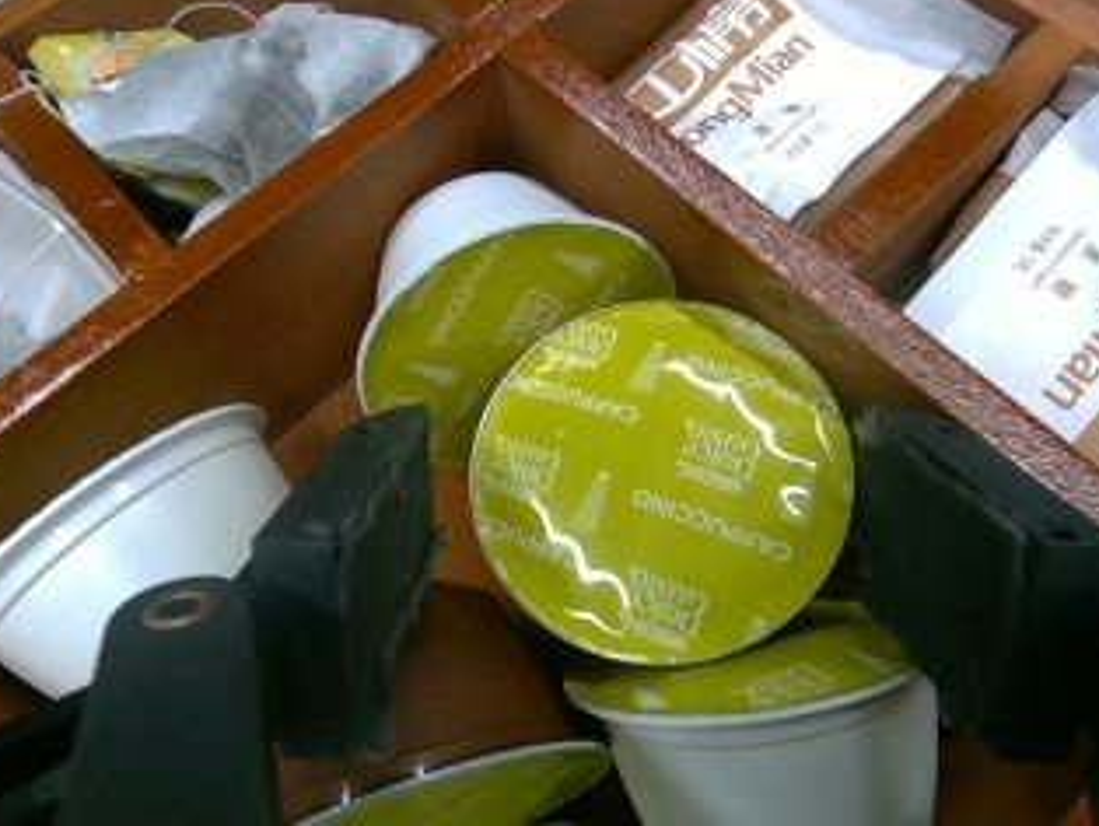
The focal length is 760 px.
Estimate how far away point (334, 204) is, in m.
0.114
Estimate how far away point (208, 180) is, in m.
0.123
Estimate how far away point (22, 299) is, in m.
0.123
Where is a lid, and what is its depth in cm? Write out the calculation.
Position in the image: (663, 467)
Endpoints: (470, 483), (852, 483)
Apparent span = 852 - 470 = 382 px
Real span: about 4.9 cm
Distance = focal length * real span / apparent span = 760 * 4.9 / 382 = 9.7 cm
